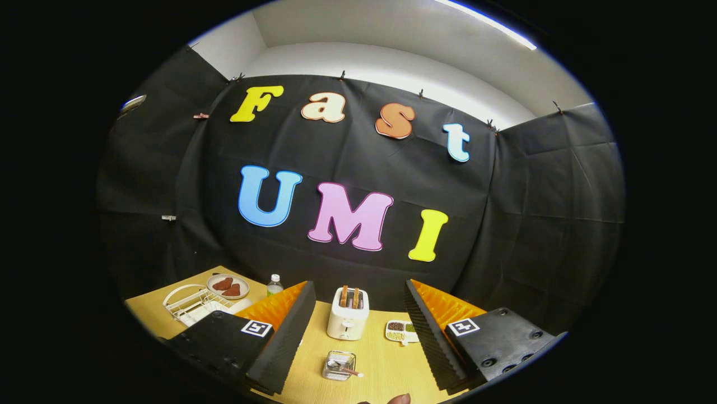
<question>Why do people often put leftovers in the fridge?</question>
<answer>To keep them from spoiling quickly.</answer>
<question>I want to know how far the white toaster at [348, 314] is from point [295, 207]. [centimeters]</question>
<answer>Approximately 57.4 cm.</answer>
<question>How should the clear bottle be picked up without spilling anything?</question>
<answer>Grip it gently and keep it upright.</answer>
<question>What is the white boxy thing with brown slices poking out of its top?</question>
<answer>It's a toaster with bread in it.</answer>
<question>What distance is point [372, 165] from the camera at? [centimeters]</question>
<answer>Close to 83.1 cm.</answer>
<question>i need the depth for the round plate at [228, 287]
[centimeters]</question>
<answer>Somewhere near 56.1 cm.</answer>
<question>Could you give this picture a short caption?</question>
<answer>A gripper reaches over a table of kitchen items in front of a black curtain with colourful letters.</answer>
<question>Looking at this photo, what's the depth of the white toaster at [348, 314]? [centimeters]</question>
<answer>Estimated at 46.1 cm.</answer>
